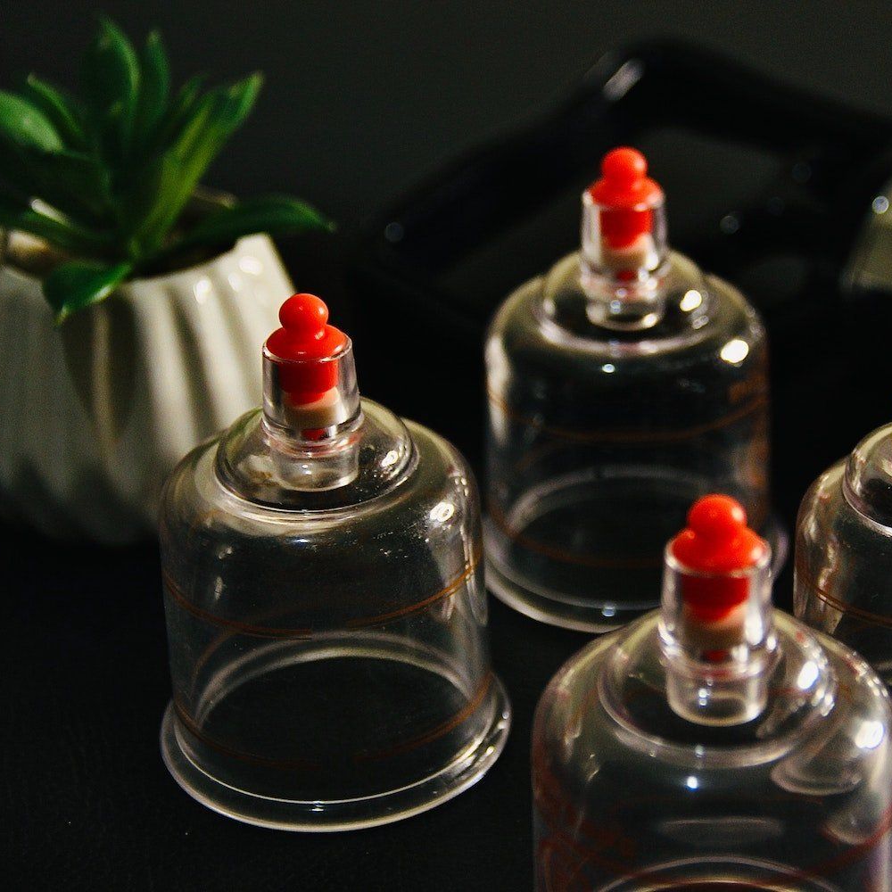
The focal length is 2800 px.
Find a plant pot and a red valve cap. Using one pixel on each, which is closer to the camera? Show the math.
Plant pot: pixel (103, 383), depth ~ 46.1 cm
Red valve cap: pixel (715, 557), depth ~ 36.9 cm
Compare the depths: 36.9 < 46.1
Closer: red valve cap
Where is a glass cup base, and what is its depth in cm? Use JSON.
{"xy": [351, 806], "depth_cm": 42.7}
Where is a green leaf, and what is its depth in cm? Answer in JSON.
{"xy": [190, 160], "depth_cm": 47.1}
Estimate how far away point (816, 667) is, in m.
0.385
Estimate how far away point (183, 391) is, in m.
0.466
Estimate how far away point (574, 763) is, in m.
0.386
